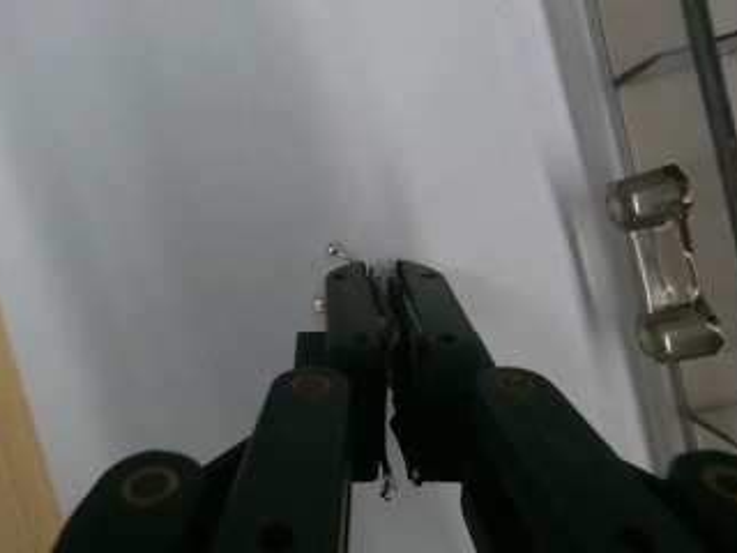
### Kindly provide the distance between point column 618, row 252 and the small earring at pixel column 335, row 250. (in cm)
6.1

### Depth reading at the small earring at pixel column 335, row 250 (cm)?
11.1

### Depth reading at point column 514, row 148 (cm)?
10.8

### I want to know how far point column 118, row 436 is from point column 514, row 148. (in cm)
11.2

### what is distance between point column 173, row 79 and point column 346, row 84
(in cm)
3.8

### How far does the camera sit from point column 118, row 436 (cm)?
11.6

